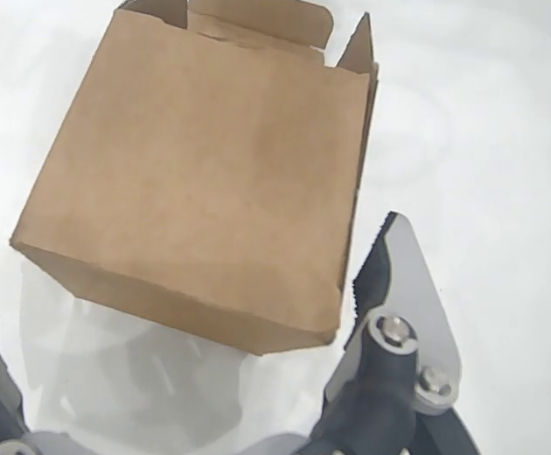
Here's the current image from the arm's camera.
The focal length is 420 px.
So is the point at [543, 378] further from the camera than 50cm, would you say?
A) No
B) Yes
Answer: A) No
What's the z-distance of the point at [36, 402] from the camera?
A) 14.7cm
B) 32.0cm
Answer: A) 14.7cm
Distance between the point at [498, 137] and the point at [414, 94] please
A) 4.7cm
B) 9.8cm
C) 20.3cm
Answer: A) 4.7cm
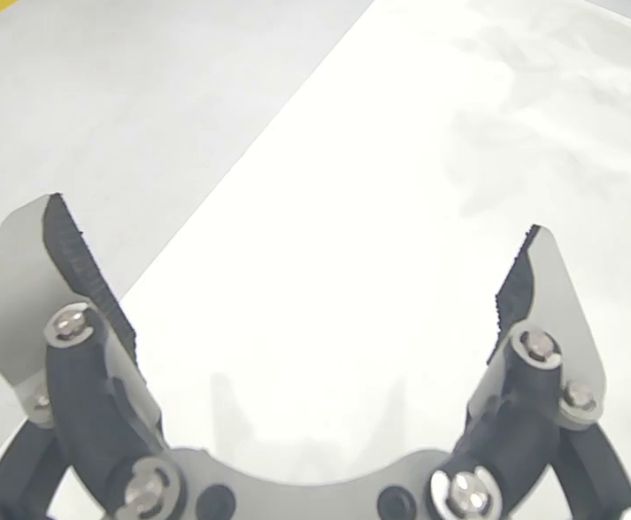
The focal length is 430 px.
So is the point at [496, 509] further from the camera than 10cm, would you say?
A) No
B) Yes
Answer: A) No
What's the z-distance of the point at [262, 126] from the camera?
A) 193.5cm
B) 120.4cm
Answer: B) 120.4cm
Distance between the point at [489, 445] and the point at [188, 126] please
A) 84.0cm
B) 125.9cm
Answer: B) 125.9cm
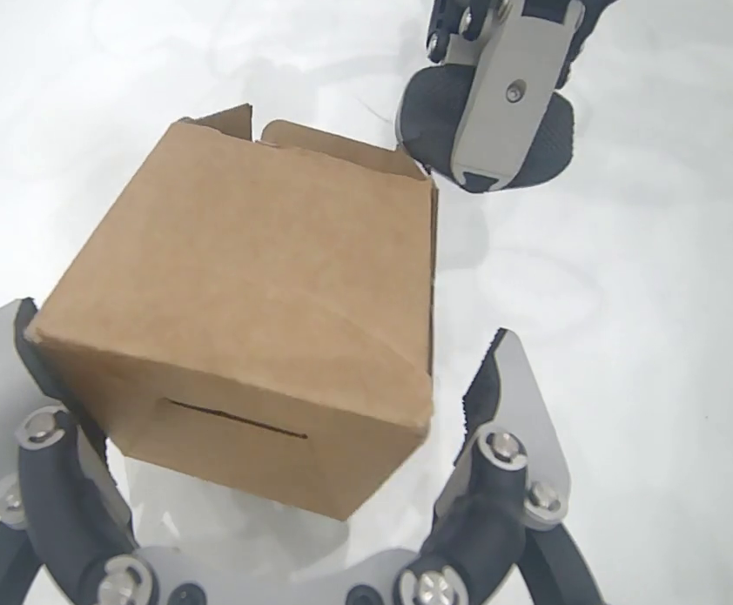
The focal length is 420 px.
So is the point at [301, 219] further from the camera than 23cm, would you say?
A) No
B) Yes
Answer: A) No
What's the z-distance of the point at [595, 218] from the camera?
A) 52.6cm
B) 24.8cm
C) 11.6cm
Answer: B) 24.8cm
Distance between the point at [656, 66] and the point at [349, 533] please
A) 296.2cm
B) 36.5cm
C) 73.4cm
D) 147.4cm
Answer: B) 36.5cm
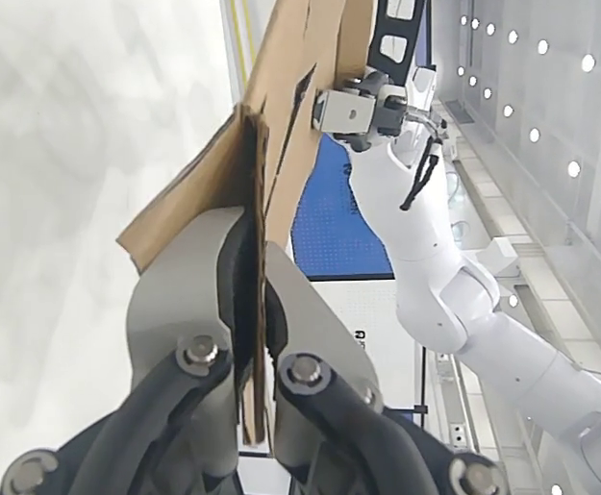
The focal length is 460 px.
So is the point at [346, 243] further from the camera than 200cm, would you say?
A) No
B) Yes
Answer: B) Yes
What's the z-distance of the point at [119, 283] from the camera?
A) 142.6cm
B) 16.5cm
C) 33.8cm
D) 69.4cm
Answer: C) 33.8cm
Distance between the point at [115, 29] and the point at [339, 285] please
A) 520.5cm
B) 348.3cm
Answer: B) 348.3cm
